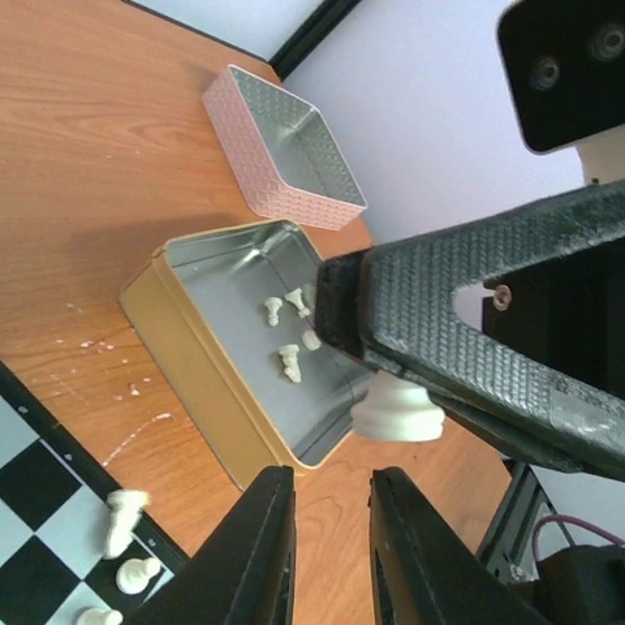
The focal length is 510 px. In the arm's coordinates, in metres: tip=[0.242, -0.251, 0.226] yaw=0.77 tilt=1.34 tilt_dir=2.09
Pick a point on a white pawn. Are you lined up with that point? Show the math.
White pawn: at (136, 573)
Where the gripper would land, going straight down: (333, 500)
Offset right in the image ≈ 0.057 m, after correcting for the viewing angle (in raw pixels, the point is left of the landing spot)
Offset up in the image ≈ 0.046 m, after correcting for the viewing angle (in raw pixels, the point is below the landing spot)
Image right, in the arm's axes = (cos(yaw), sin(yaw)) = (cos(0.77), sin(0.77)) = (0.718, 0.696)
Image up, in the arm's axes = (-sin(yaw), cos(yaw)) = (-0.696, 0.718)
Move = offset right × image right + offset up × image up = 0.057 × (0.718, 0.696) + 0.046 × (-0.696, 0.718) = (0.009, 0.073) m
Goal = tip + move = (0.242, -0.251) + (0.009, 0.073) = (0.251, -0.178) m
Distance to move = √(0.009² + 0.073²) = 0.074 m
Lined up (within 0.02 m)? 0.074 ≥ 0.02, so no
